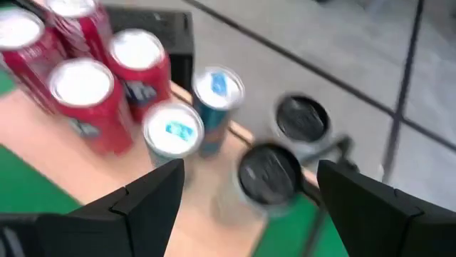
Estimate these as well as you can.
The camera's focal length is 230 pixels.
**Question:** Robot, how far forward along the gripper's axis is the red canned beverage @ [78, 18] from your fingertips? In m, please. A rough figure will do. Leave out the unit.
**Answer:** 0.19

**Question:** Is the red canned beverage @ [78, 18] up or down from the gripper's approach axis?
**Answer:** up

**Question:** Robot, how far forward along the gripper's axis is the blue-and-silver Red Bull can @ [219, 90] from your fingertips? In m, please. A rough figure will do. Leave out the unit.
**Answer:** 0.14

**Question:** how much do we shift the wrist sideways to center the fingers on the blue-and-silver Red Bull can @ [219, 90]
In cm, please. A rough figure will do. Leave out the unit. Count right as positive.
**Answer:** -2

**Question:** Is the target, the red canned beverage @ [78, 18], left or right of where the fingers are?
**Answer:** left

